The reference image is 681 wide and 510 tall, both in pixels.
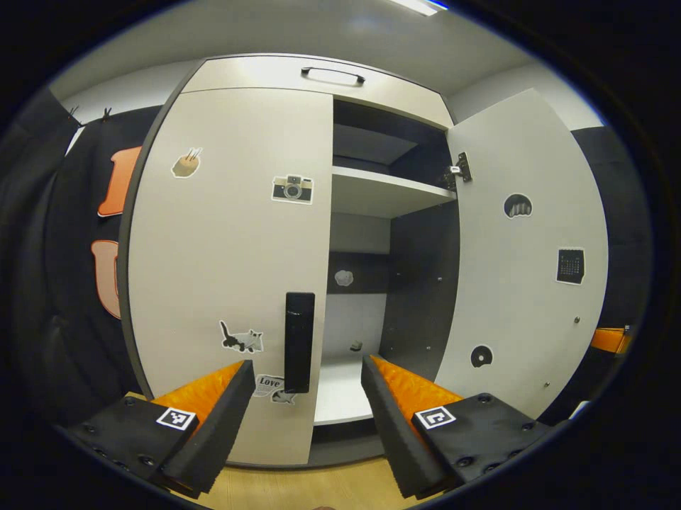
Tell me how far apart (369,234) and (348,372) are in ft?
1.35

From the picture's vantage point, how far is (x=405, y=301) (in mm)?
529

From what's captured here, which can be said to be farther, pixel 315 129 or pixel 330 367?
pixel 330 367

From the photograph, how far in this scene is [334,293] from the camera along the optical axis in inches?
23.18

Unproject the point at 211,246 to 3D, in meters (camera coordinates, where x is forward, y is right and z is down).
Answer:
(0.224, -0.143, -0.011)

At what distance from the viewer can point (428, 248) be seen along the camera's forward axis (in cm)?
45.6

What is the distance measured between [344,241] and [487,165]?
1.309 ft

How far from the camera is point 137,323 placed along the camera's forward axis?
18.9cm

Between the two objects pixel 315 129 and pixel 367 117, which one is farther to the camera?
pixel 367 117

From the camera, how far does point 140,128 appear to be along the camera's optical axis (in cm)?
47.3

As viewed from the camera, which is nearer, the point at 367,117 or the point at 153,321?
the point at 153,321

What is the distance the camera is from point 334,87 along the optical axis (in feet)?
0.92

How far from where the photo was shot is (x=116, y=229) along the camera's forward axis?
47.5 centimetres

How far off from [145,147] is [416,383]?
1.334ft

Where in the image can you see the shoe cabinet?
[342, 78]

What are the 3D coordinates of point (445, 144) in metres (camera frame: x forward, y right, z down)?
(0.375, 0.222, -0.251)

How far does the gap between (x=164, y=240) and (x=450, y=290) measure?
45.3 cm

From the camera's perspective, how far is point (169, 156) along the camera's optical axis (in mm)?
205
